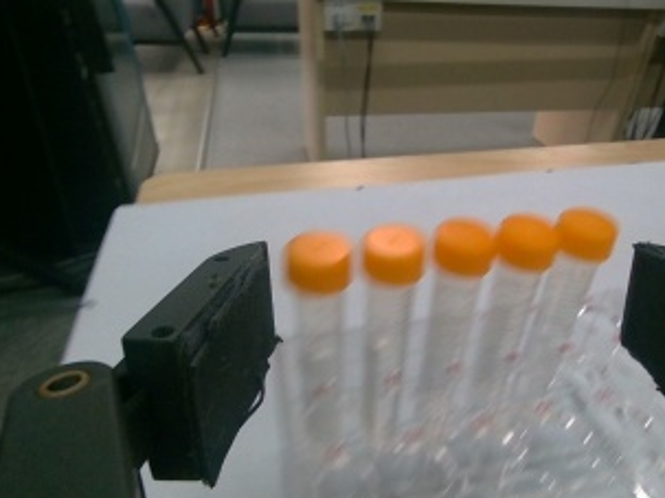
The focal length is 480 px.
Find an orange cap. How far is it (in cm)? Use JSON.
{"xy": [317, 249], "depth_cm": 14.5}
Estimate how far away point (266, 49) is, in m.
3.770
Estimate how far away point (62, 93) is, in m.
1.120
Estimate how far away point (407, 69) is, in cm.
154.8
